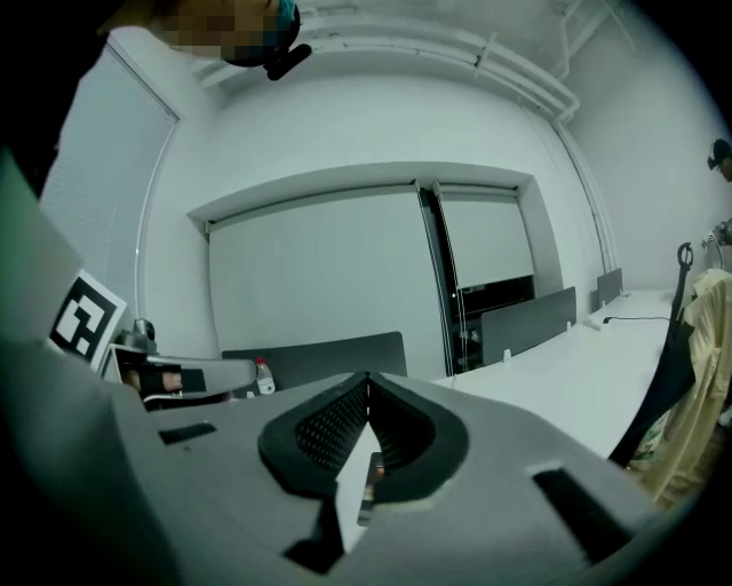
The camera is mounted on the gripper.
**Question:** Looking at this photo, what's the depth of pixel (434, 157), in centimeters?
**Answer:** It's about 71.2 centimeters away.

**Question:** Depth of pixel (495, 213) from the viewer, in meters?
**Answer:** Around 0.917 meters.

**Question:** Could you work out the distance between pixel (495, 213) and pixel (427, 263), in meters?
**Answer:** Roughly 0.648 meters.

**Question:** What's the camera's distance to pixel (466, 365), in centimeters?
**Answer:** Maybe 84.8 centimeters.

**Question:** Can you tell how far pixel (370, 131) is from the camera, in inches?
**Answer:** Roughly 28.2 inches.

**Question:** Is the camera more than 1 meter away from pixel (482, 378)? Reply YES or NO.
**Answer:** NO

